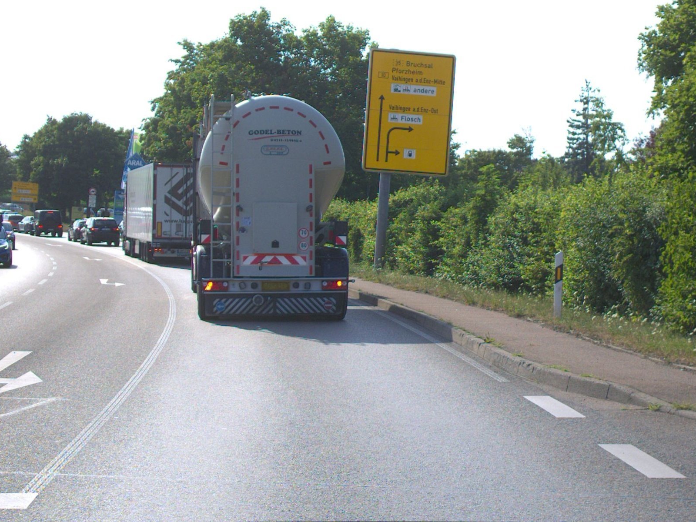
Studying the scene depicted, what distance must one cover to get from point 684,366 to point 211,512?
27.9ft

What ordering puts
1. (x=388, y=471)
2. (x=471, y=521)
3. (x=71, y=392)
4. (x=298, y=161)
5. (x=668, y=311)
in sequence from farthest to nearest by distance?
(x=298, y=161) → (x=668, y=311) → (x=71, y=392) → (x=388, y=471) → (x=471, y=521)

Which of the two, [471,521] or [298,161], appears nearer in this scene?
[471,521]

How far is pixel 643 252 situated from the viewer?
21.8 metres

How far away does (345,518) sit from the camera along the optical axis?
26.8ft

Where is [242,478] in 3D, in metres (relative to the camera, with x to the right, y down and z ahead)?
(-0.66, 1.36, 9.37)

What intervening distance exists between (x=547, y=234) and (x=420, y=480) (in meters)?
20.4

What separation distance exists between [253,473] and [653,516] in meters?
2.66

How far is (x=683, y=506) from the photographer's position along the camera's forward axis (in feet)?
28.3

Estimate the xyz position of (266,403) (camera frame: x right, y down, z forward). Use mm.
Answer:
(-726, 1267, 13362)

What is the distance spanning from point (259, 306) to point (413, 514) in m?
16.2

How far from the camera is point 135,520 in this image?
26.1 ft

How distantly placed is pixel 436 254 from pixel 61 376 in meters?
23.5

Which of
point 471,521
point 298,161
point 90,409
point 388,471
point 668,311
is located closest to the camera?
point 471,521

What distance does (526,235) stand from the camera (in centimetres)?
3067

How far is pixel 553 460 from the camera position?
1026cm

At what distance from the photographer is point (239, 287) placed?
956 inches

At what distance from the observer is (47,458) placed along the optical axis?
10095 millimetres

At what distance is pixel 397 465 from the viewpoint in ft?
32.7

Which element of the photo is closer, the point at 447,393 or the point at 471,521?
the point at 471,521

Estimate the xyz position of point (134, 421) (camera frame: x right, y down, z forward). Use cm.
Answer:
(-172, 128, 1201)

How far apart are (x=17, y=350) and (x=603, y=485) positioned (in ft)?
36.2
